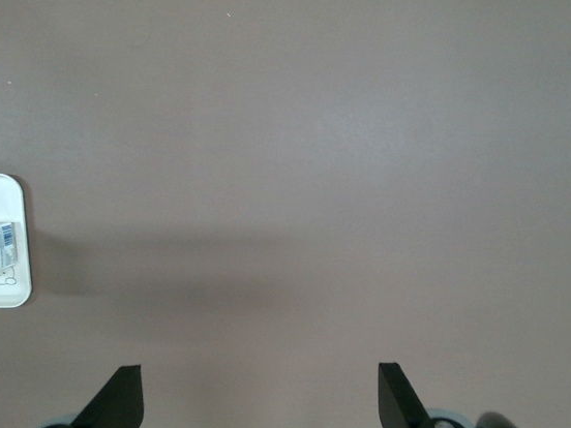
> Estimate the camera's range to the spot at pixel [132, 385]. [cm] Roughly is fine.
approx. 14 centimetres
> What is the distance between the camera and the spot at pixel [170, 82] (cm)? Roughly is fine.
approx. 62 centimetres
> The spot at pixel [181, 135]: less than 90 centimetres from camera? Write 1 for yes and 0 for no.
1
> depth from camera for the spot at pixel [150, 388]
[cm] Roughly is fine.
approx. 67 centimetres
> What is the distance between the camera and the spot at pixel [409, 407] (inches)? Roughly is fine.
approx. 5 inches
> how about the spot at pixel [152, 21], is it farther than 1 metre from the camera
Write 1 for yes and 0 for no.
0
